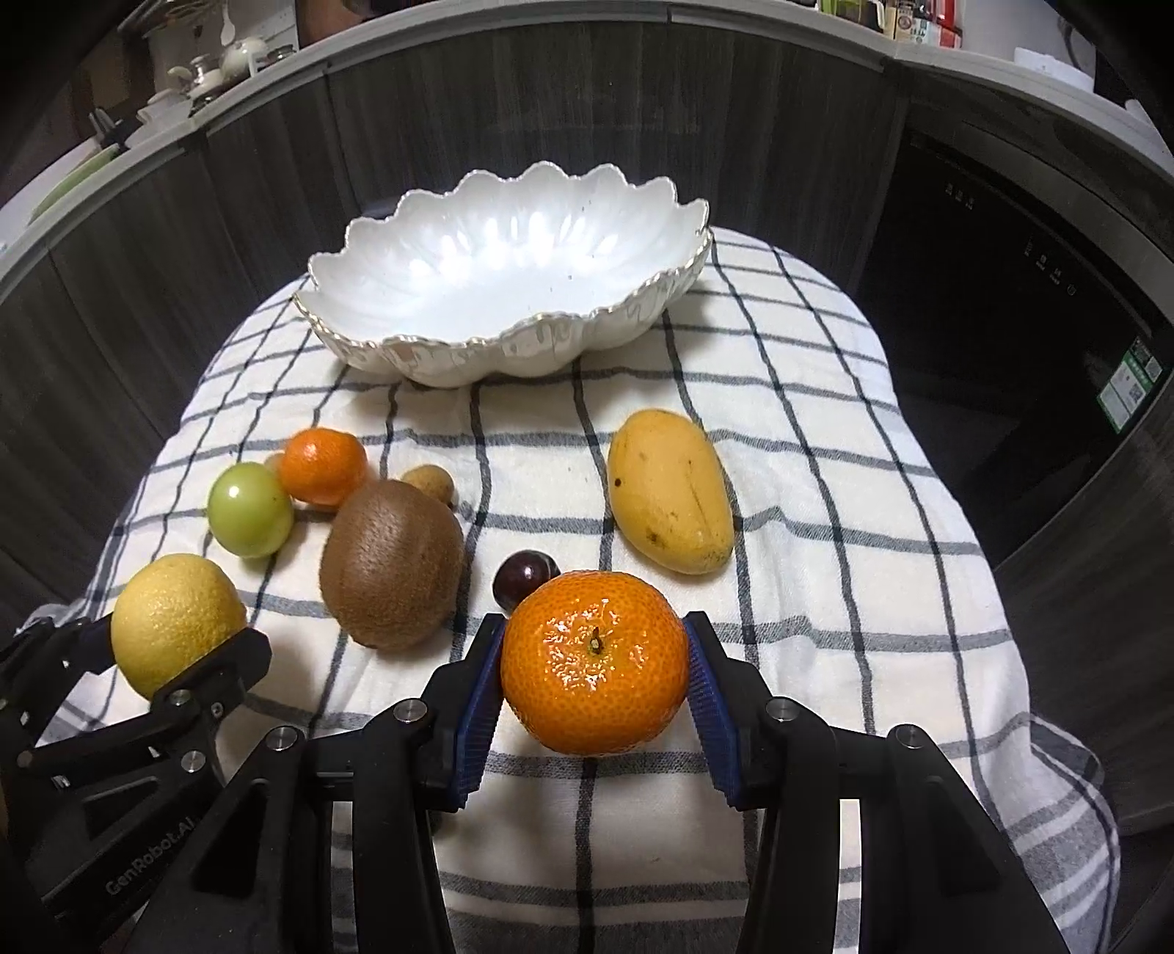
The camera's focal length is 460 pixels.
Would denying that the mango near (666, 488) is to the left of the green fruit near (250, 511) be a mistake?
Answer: no
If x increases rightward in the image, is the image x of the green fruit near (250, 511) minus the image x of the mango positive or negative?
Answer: negative
